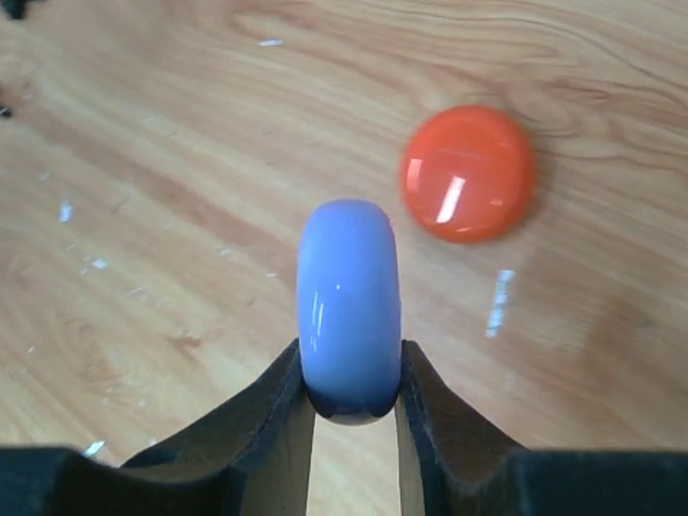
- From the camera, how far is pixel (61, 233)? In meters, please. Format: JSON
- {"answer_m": 0.331}
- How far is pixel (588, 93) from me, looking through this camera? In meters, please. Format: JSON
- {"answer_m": 0.192}
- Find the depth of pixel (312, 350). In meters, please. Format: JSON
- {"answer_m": 0.103}
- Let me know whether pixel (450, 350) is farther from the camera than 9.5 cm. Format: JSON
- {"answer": true}
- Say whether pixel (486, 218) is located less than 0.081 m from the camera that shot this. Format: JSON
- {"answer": false}
